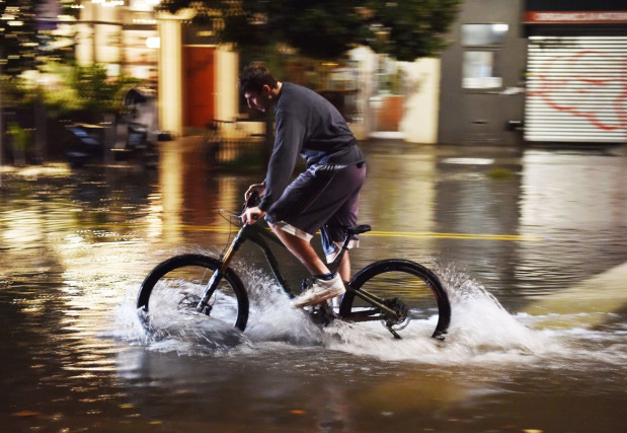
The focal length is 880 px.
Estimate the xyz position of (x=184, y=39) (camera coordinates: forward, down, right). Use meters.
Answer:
(22.62, -4.54, -3.29)

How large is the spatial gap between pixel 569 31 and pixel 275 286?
1682cm

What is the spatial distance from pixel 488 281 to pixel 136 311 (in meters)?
3.23

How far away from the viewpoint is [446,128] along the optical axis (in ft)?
70.1

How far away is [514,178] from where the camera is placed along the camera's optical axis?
14522 millimetres

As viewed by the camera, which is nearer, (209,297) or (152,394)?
(152,394)

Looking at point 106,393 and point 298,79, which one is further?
point 298,79

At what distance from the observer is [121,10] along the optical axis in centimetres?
2092

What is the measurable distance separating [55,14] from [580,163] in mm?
10758

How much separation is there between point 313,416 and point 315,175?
5.11 ft

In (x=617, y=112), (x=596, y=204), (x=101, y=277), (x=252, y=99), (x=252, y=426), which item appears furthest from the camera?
(x=617, y=112)

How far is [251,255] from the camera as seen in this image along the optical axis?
27.7ft

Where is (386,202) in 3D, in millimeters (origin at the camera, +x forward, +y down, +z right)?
(11841, -190, 978)

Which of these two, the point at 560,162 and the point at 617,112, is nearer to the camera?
the point at 560,162

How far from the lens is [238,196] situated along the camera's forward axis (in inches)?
487

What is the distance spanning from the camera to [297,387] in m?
4.83

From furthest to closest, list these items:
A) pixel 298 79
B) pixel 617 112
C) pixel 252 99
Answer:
pixel 617 112 → pixel 298 79 → pixel 252 99

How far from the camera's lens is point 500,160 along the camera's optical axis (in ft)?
57.3

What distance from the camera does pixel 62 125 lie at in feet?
55.8

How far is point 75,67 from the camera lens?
17.4m

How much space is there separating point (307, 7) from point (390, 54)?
167 centimetres

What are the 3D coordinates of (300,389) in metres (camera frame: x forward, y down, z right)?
(4.80, 0.94, -0.07)

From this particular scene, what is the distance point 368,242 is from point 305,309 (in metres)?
3.59
